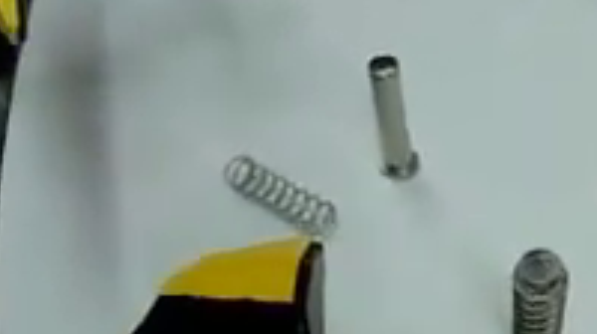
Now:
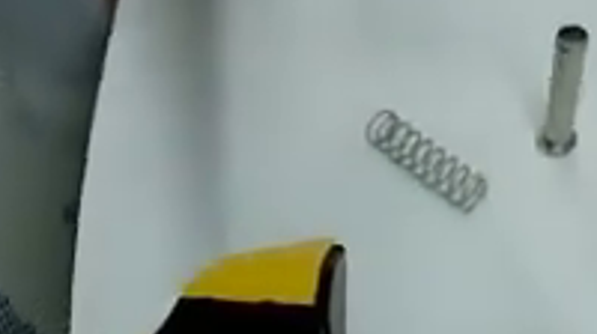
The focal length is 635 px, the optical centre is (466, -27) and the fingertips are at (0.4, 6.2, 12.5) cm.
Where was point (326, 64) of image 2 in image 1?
[198, 121]
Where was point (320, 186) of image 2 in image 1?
[196, 229]
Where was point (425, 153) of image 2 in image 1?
[281, 190]
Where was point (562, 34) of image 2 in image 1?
[374, 64]
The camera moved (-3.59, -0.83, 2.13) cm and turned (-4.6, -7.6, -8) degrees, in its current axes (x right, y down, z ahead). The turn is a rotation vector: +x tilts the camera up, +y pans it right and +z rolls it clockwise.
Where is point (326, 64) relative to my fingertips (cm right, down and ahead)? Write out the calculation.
In image 1: (198, 121)
Lens distortion: too large to triangulate
Estimated depth ≈ 28.6 cm
Right of the camera ≈ -6.5 cm
Down from the camera ≈ 4.2 cm
From the fingertips = (right, down, depth) - fingertips = (-6.5, 4.2, 28.6) - (0.4, 6.2, 12.5) = (-6.9, -2.0, 16.1) cm
Is that point where the fingertips would close? no
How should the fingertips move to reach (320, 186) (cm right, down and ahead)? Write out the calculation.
In image 1: (196, 229)
Lens distortion: too large to triangulate
Estimated depth ≈ 23.0 cm
Right of the camera ≈ -5.6 cm
Down from the camera ≈ 8.2 cm
From the fingertips = (right, down, depth) - fingertips = (-5.6, 8.2, 23.0) - (0.4, 6.2, 12.5) = (-6.0, 2.0, 10.5) cm
Is that point where the fingertips would close? no
